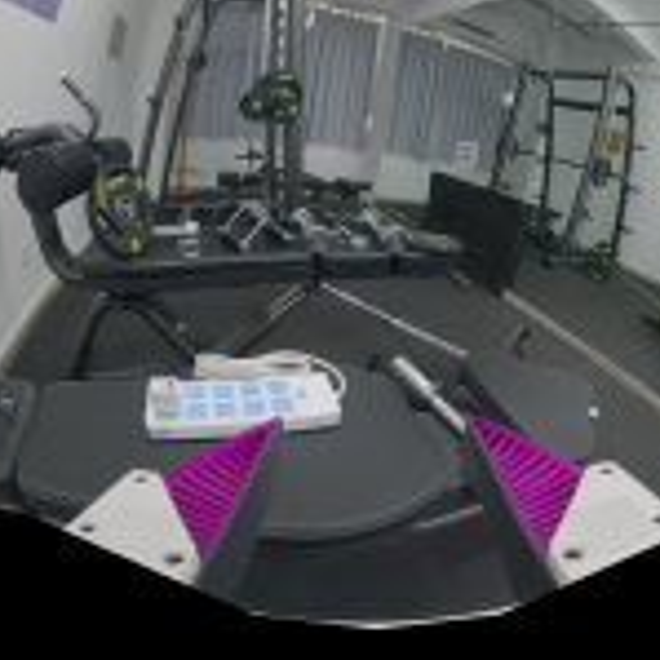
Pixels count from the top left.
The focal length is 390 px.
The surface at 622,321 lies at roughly 235.2 centimeters from the camera.
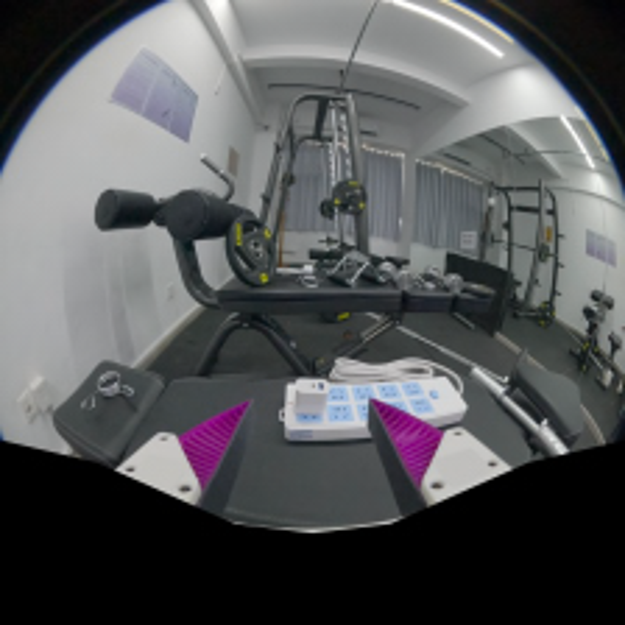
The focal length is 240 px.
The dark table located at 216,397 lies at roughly 37.5 centimeters from the camera.
